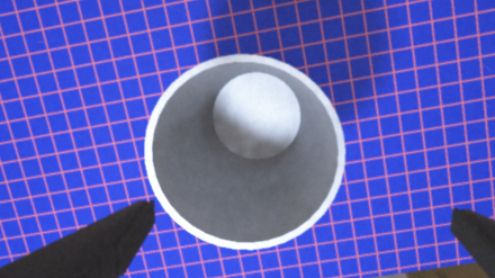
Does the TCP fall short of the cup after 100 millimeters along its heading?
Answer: Yes
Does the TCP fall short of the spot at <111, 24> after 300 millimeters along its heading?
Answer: No
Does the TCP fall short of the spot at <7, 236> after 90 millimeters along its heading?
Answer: Yes
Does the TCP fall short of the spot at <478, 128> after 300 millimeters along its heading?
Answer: No
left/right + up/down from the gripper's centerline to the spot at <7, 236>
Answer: 202 millimeters left and 92 millimeters down in the gripper's own frame.
